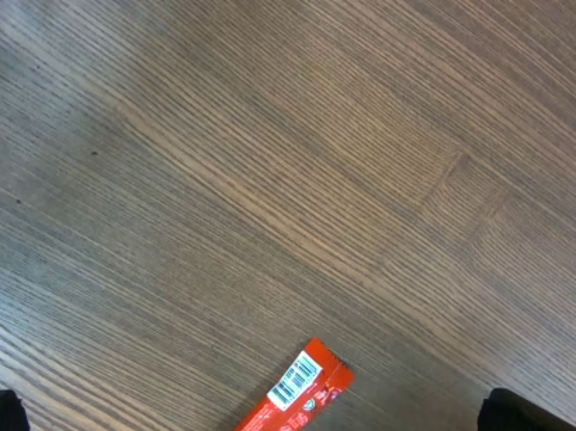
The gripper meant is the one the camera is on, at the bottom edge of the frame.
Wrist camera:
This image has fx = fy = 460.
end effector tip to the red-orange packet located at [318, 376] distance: 17.0 cm
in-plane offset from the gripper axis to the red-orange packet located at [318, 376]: right 3.5 cm, then down 10.4 cm
